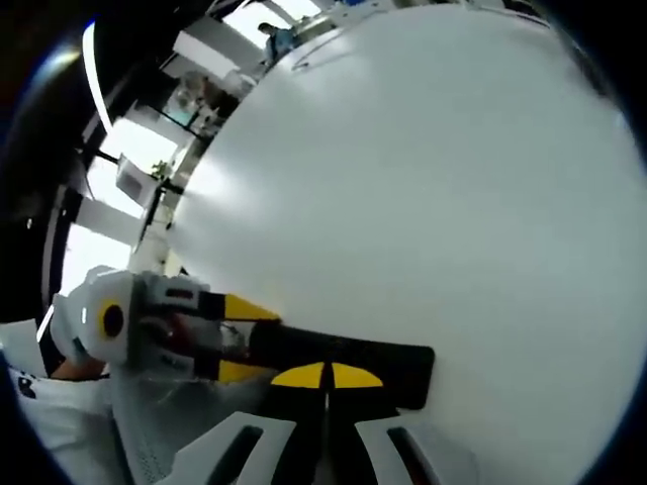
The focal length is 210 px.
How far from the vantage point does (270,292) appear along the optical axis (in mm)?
196

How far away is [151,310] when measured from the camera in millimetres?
132

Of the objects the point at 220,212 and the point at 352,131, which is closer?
the point at 352,131

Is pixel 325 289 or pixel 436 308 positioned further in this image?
pixel 325 289

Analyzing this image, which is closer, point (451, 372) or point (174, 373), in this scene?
point (451, 372)

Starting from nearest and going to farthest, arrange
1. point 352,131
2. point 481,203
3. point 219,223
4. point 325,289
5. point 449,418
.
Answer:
point 449,418 → point 481,203 → point 325,289 → point 352,131 → point 219,223

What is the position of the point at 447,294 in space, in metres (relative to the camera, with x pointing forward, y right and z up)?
(0.109, 0.071, -0.020)

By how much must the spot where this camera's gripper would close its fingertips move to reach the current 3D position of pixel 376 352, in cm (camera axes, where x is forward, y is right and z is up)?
(-1.8, 1.7, 0.4)

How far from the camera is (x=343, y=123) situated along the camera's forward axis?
0.214m

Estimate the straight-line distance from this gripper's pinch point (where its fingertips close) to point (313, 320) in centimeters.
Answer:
3.8

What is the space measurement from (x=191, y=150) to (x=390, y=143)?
235.8cm

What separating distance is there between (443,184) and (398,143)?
0.201 feet

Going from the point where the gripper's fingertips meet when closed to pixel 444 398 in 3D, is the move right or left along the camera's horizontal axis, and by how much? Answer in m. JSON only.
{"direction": "right", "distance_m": 0.056}

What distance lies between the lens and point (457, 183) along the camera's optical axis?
122 mm

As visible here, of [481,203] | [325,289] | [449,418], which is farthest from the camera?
[325,289]

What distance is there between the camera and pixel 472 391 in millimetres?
81

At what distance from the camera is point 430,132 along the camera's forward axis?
0.473ft

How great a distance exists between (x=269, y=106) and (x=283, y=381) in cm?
55.6

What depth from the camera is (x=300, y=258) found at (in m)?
0.186

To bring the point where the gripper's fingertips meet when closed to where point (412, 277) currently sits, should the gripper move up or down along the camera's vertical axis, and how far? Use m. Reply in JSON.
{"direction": "up", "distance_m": 0.045}

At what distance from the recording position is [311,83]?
32.7 cm

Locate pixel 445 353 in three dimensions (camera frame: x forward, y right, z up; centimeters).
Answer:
(9.9, 6.8, -5.3)

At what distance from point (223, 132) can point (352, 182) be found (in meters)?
0.717

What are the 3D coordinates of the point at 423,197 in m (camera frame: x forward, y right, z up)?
(0.135, 0.069, 0.044)

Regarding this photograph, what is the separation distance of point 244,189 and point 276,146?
0.279 feet

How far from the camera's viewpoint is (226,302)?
15.3 cm

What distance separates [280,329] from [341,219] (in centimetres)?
10.1
